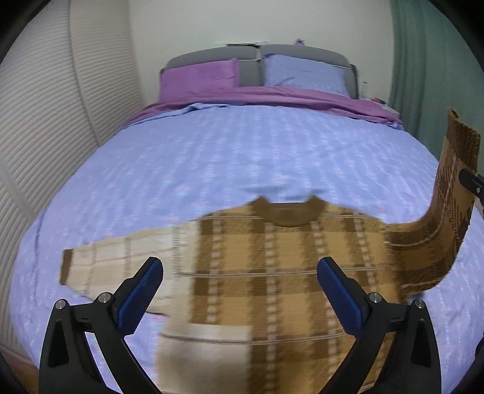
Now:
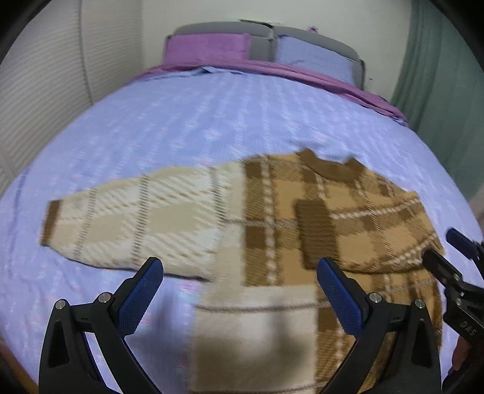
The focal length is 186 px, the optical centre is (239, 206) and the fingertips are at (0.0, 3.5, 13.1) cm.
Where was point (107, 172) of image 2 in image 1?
[104, 229]
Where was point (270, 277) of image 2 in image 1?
[210, 317]
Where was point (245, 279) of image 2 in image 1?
[190, 318]
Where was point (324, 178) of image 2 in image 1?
[275, 226]
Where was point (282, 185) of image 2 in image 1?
[230, 239]
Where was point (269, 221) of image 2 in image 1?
[214, 273]
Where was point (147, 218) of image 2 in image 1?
[130, 268]
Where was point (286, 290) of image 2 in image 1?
[223, 328]
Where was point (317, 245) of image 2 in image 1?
[255, 293]
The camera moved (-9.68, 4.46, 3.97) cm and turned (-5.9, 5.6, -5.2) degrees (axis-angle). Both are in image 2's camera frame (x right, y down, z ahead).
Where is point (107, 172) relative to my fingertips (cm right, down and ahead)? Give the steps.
In image 1: (104, 229)
Lens distortion: too large to triangulate
Depth by eye ~ 24.3 cm
Right of the camera ~ -21.4 cm
Down from the camera ~ -5.4 cm
From the fingertips = (right, down, depth) - fingertips = (-21.4, -5.4, 24.3) - (0.0, 3.5, 13.1) = (-21.4, -8.9, 11.2) cm
Would closing now pinch that exact spot? no
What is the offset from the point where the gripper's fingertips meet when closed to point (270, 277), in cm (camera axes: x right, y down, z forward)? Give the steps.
In image 1: (210, 317)
Lens distortion: too large to triangulate
Depth by eye ~ 16.6 cm
Right of the camera ~ 3.0 cm
Down from the camera ~ 6.8 cm
From the fingertips = (right, down, depth) - fingertips = (3.0, 6.8, 16.6) - (0.0, 3.5, 13.1) = (3.0, 3.3, 3.5) cm
Would closing now pinch that exact spot? no
